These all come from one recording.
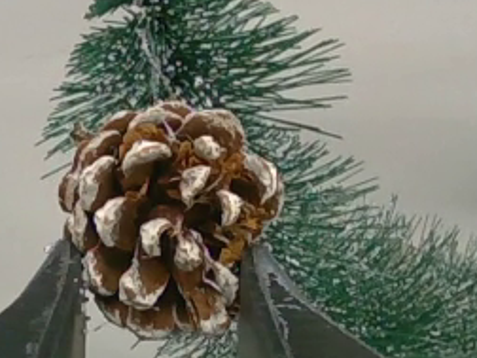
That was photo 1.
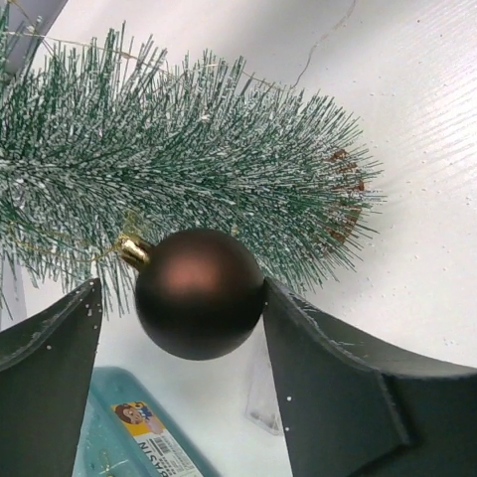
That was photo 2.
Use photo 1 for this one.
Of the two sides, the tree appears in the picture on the right.
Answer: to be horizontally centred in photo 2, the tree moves right.
